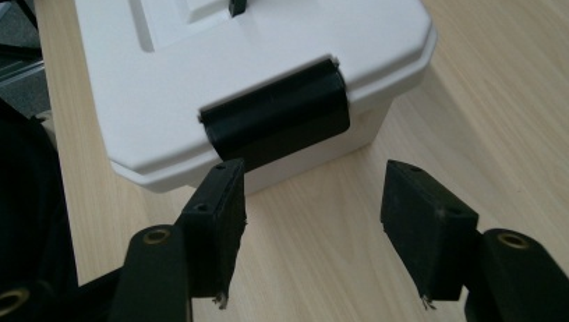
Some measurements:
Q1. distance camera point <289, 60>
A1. 14.8 cm

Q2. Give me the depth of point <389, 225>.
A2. 10.0 cm

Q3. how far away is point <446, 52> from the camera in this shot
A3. 29.6 cm

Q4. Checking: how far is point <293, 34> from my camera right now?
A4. 15.1 cm

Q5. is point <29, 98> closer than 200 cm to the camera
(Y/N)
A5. Y

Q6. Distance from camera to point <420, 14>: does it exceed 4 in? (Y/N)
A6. Y

